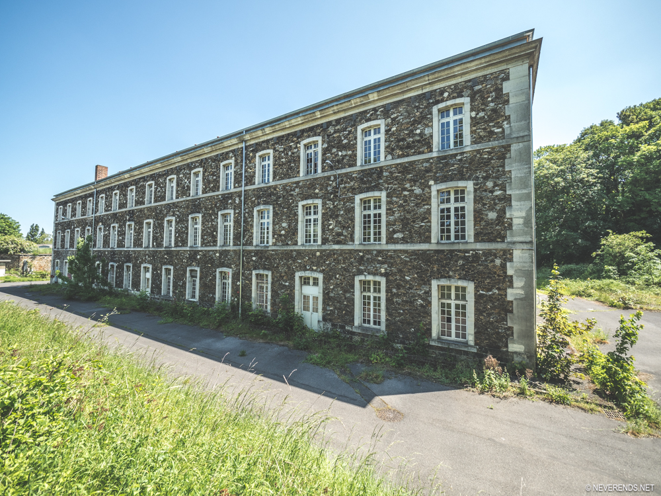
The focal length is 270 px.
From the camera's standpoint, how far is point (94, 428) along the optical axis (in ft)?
10.7

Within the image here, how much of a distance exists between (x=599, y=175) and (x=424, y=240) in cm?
3016

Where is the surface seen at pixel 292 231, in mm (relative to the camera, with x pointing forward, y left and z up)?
(13430, 1909, 847)

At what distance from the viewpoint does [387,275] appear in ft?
34.6

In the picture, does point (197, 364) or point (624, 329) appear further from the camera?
point (197, 364)

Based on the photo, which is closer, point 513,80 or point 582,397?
point 582,397

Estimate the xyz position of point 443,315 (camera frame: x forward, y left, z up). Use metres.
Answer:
(9.54, -4.04, -2.39)

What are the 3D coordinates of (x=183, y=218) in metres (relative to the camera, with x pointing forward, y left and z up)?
(18.55, 10.20, 2.04)

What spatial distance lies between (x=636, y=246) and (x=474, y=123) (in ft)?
74.1

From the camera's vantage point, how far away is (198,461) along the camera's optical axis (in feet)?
10.4

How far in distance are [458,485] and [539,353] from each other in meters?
6.09

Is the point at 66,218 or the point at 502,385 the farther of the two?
the point at 66,218

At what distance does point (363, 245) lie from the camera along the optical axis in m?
11.1

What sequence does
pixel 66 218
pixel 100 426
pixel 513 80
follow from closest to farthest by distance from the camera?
1. pixel 100 426
2. pixel 513 80
3. pixel 66 218

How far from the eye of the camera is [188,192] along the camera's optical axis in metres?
18.5

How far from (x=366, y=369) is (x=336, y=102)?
37.6ft

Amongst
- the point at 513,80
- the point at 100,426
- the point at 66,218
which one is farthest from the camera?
the point at 66,218

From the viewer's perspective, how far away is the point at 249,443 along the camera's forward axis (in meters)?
3.75

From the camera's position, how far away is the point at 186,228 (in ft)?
60.2

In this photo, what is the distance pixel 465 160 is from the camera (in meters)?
9.34

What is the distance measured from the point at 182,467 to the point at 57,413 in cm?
169

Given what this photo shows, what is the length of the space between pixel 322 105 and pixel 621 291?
22611 mm

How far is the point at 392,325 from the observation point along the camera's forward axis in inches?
406
